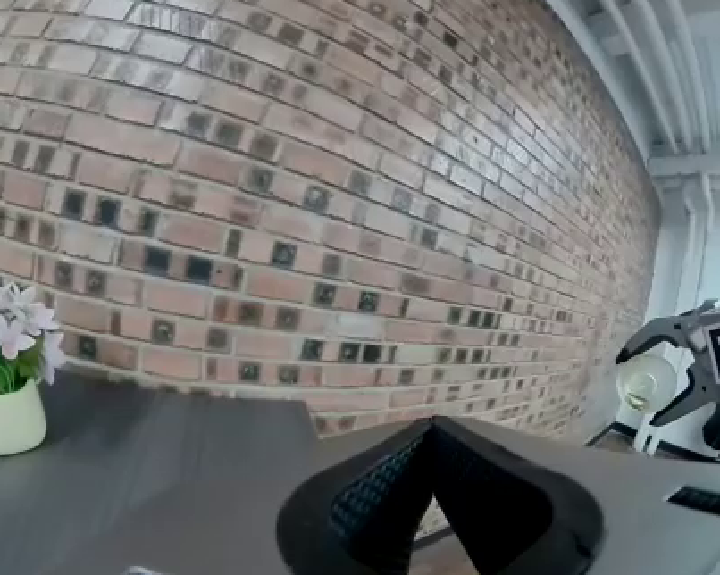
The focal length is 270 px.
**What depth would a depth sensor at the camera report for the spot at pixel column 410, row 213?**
60.6cm.

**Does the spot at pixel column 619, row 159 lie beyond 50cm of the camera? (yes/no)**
Yes.

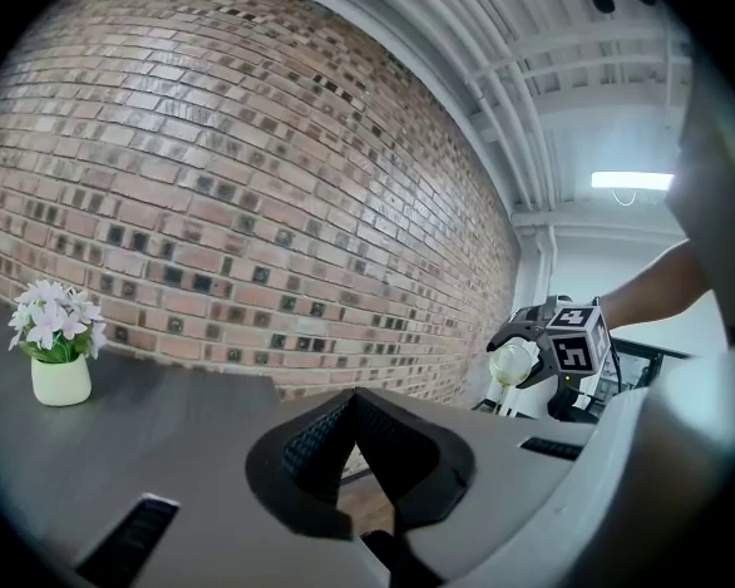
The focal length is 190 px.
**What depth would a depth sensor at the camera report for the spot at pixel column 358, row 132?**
57.2cm.

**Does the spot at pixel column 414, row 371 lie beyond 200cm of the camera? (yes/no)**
No.

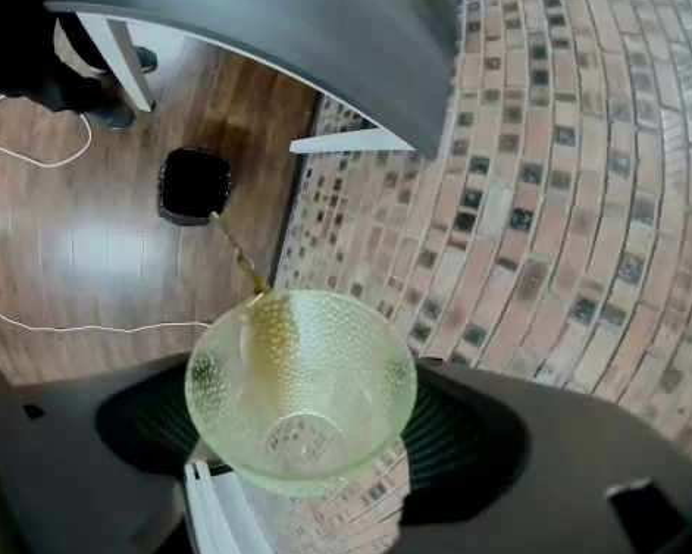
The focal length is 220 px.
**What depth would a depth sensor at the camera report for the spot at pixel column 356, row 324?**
9.3cm.

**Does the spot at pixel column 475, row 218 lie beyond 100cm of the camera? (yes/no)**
No.

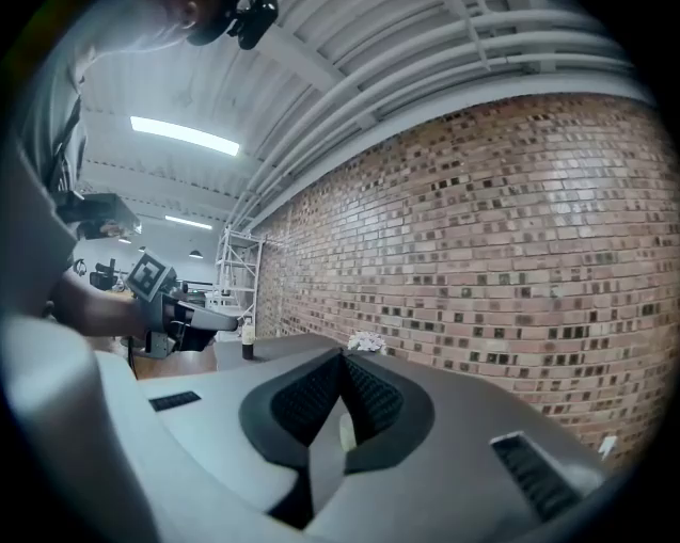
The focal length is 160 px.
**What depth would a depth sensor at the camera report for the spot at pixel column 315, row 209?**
162.0cm.

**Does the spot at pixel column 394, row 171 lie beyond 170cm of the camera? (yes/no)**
No.

